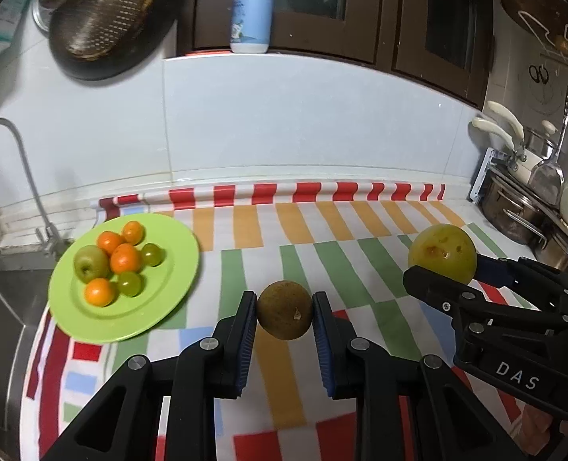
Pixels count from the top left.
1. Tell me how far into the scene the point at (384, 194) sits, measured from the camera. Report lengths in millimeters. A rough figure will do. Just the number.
458
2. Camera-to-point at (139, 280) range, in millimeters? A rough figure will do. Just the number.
235
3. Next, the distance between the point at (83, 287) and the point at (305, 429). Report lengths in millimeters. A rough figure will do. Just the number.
298
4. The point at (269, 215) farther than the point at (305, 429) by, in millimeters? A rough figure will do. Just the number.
241
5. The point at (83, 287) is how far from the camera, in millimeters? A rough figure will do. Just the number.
228
